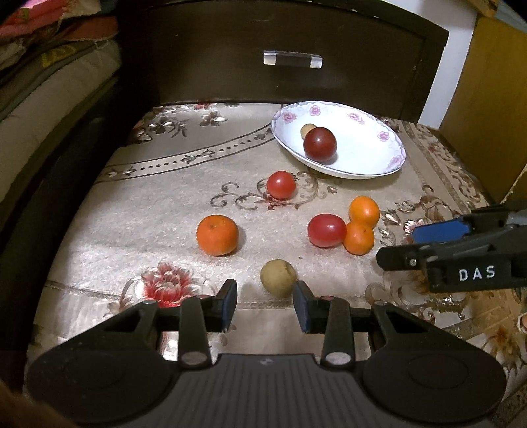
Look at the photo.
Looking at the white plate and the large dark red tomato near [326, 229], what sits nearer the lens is the large dark red tomato.
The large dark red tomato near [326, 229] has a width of 1.3 in.
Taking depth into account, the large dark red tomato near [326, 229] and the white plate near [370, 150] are 7.0 in apart.
